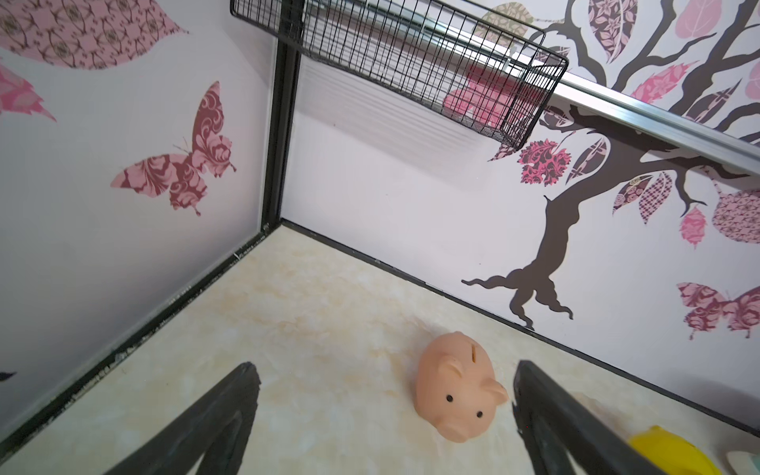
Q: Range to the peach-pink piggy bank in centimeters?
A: 30.4
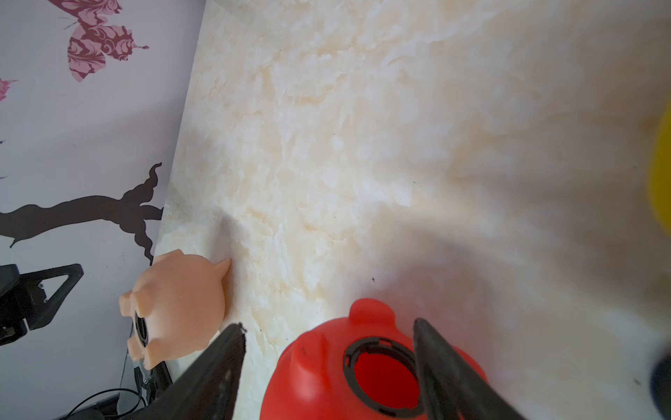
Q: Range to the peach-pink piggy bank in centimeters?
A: 26.1
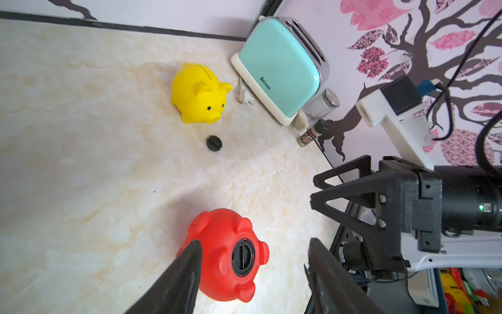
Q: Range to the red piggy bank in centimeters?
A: 23.4
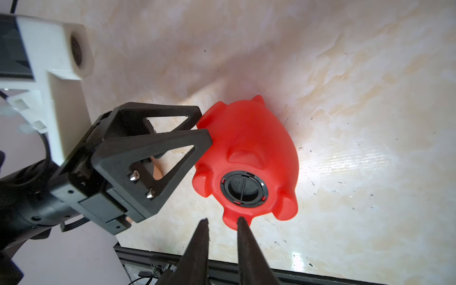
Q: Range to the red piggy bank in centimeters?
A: 13.4
